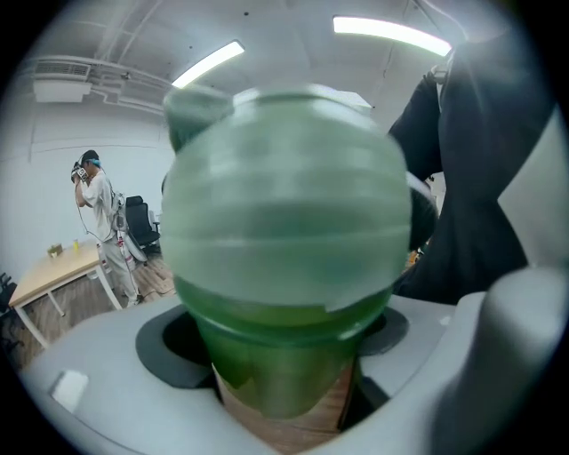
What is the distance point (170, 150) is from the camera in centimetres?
235.7

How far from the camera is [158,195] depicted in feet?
7.714

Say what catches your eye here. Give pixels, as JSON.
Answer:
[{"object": "travel cup", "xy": [284, 355]}]
